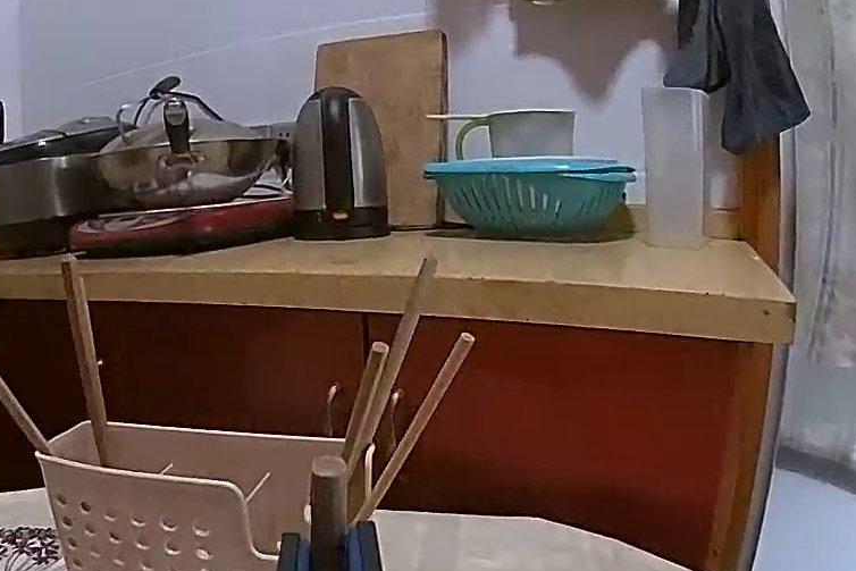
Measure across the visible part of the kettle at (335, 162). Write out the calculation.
Actual size ≈ 13.7 cm
Edges: (292, 162), (384, 162)
Size in the image = 384 − 292 = 92 px
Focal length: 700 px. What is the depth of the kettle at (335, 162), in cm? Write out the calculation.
Distance = focal length × actual size / size in the image = 700 × 13.7 / 92 = 104.2 cm
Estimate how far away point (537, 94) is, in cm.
105.8
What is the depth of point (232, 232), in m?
0.995
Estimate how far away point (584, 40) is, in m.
0.991
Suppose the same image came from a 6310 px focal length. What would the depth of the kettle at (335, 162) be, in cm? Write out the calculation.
Distance = focal length × actual size / size in the image = 6310 × 13.7 / 92 = 939.6 cm
